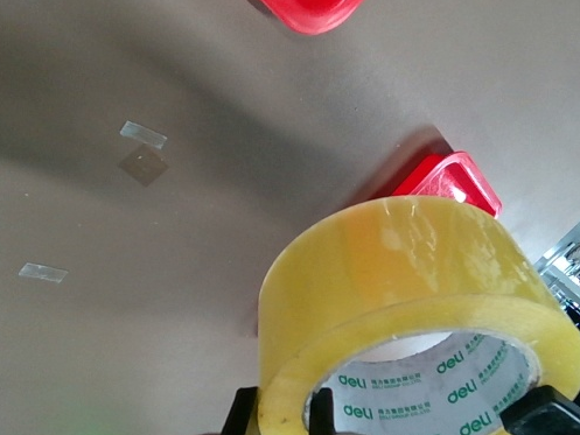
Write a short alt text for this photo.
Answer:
A close-up from a gripper's camera with items on a plain grey-brown surface.
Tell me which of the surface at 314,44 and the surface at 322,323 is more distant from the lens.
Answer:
The surface at 314,44.
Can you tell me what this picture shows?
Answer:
A large roll of yellowish clear packing tape is by dark gripper fingers, with two red plastic objects and a few small clear strips on a grey-brown surface.
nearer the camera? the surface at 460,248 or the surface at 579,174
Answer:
The surface at 460,248.
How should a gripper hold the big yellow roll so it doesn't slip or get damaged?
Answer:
Grip it firmly across the wall of the ring, with one finger inside the hole and one outside.
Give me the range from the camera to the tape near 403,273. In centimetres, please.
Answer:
Approximately 12.6 centimetres.
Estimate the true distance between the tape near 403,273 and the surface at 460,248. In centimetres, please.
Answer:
Approximately 2.1 centimetres.
